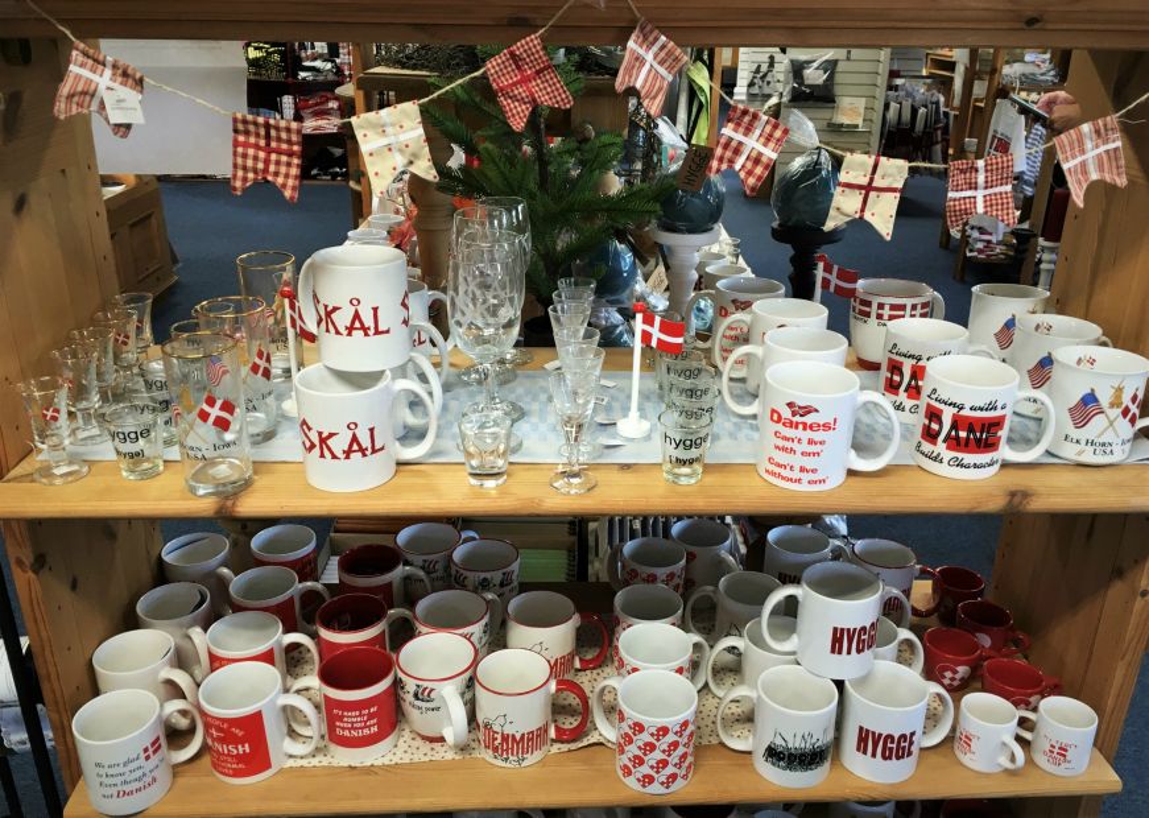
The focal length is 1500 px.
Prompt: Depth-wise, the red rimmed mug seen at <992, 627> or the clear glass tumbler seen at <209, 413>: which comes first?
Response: clear glass tumbler

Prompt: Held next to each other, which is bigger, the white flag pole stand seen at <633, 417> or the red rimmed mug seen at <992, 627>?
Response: white flag pole stand

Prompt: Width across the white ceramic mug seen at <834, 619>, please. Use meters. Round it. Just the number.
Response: 0.1

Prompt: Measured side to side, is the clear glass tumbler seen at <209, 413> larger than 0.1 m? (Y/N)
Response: N

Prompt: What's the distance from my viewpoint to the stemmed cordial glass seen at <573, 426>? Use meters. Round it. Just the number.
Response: 1.2

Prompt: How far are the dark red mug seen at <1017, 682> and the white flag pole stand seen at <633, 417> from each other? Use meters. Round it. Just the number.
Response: 0.4

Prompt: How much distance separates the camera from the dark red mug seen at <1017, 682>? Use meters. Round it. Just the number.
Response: 1.4

